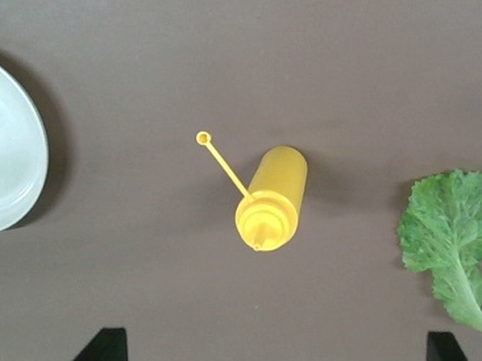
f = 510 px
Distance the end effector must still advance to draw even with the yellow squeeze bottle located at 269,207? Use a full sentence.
To be level with the yellow squeeze bottle located at 269,207, the gripper must still advance 0.208 metres.
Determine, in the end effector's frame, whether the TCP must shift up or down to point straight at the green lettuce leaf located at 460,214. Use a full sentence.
To aim directly at the green lettuce leaf located at 460,214, the end effector must shift, in its own frame, down.
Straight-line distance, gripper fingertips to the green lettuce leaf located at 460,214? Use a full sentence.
From the fingertips, the distance to the green lettuce leaf located at 460,214 comes to 0.368 metres.
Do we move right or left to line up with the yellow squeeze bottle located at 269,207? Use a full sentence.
Relative to the gripper, the yellow squeeze bottle located at 269,207 is on the left.
